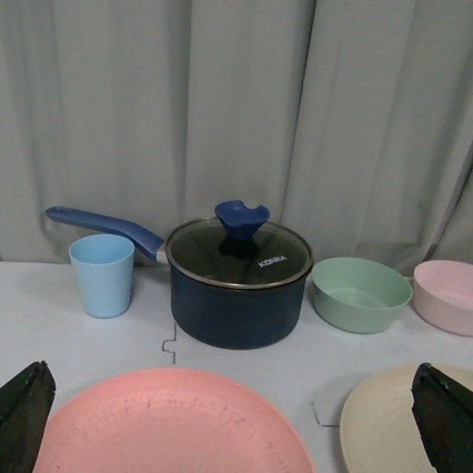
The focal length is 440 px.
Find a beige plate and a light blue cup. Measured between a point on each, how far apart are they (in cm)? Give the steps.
Beige plate: pixel (372, 465), depth: about 36.7 cm
Light blue cup: pixel (100, 280), depth: about 51.2 cm
Difference across the image: about 29.6 cm
Depth difference = 51.2 - 36.7 = 14.5 cm
Straight-line distance = sqrt(difference across the image^2 + depth difference^2) = sqrt(29.6^2 + 14.5^2) = 33.0 cm
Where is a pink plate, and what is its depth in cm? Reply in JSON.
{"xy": [181, 450], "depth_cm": 38.2}
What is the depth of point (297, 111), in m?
0.506
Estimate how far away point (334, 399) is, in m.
0.444
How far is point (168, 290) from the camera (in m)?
0.608
